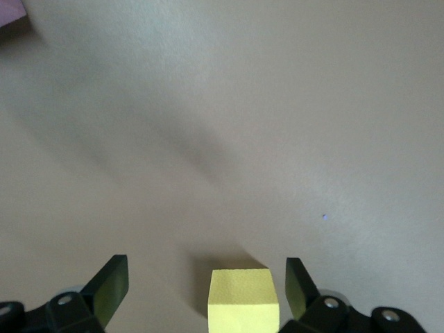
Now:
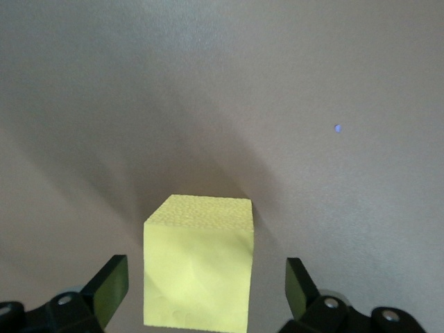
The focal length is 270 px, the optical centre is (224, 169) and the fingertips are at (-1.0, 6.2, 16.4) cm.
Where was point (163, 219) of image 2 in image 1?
[218, 299]
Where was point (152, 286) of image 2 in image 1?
out of view
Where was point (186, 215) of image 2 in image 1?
[231, 292]
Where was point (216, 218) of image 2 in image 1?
[251, 293]
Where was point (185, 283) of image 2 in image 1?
out of view
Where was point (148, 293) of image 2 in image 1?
out of view
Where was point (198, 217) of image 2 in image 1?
[240, 293]
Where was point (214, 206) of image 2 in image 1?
[246, 280]
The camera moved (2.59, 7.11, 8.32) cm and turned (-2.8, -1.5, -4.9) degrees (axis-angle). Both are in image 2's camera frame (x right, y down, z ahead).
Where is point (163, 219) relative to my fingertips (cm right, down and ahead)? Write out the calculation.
In image 1: (218, 299)
Lens distortion: small
Without the rotation = (218, 299) rotated by (2.8, 1.5, 4.9) degrees = (215, 282)
Parallax in y = 282 - 219 = 63 px
Pixels from centre = 282 - 169 = 113 px
Depth = (focal length * move down - pixels from centre * move ahead) / parallax = (270 * 7.11 - 113 * 8.32) / 63 = (1919.7 - 940.16) / 63 = 979.54 / 63 = 15.5 cm
Right of the camera = (x - centre x) * depth / focal length = (163 - 224) * 15.5 / 270 = -3.5 cm
Down from the camera = (y - centre y) * depth / focal length = (219 - 169) * 15.5 / 270 = 2.9 cm
From the fingertips = (right, down, depth) - fingertips = (-3.5, 2.9, 15.5) - (-1.0, 6.2, 16.4) = (-2.5, -3.3, -0.9) cm
Between the fingers? no
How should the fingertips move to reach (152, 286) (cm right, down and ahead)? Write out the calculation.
In image 1: out of view, so can't triangulate
Depth by eye ≈ 14.8 cm
Right of the camera = (x - centre x) * depth / focal length = (152 - 224) * 14.8 / 270 = -3.9 cm
Down from the camera = (y - centre y) * depth / focal length = (286 - 169) * 14.8 / 270 = 6.4 cm
From the fingertips = (right, down, depth) - fingertips = (-3.9, 6.4, 14.8) - (-1.0, 6.2, 16.4) = (-2.9, 0.2, -1.6) cm
Between the fingers? maybe
